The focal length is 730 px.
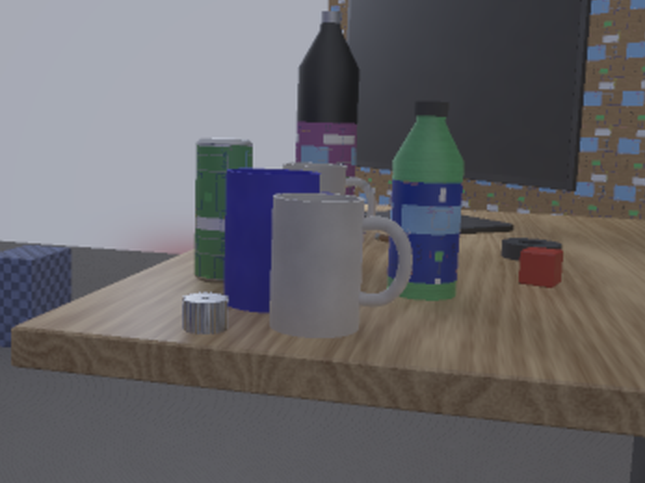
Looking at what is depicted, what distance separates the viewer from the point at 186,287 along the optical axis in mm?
663

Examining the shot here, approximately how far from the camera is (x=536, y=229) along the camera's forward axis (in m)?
1.170

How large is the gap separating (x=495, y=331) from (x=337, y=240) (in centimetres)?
14.5

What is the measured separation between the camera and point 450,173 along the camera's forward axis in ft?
2.084

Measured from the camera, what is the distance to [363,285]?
701mm

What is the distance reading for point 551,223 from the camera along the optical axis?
1253 millimetres

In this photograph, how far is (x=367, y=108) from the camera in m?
1.324

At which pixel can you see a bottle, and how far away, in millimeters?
(328,99), 1006 millimeters

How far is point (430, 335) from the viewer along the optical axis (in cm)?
53.9

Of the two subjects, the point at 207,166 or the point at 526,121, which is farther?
the point at 526,121

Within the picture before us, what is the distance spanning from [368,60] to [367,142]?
0.147 metres

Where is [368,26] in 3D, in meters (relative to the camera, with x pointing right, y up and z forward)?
(0.084, 0.387, 1.306)

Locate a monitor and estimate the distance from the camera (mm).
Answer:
(482, 56), 1064 mm

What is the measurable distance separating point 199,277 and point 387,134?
66.9 cm

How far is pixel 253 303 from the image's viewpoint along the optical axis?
0.582 m

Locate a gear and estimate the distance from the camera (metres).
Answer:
(205,313), 0.515 metres

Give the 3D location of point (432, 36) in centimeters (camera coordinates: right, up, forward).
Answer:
(17.4, 32.8, 115.8)

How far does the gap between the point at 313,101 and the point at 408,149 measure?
0.395 metres
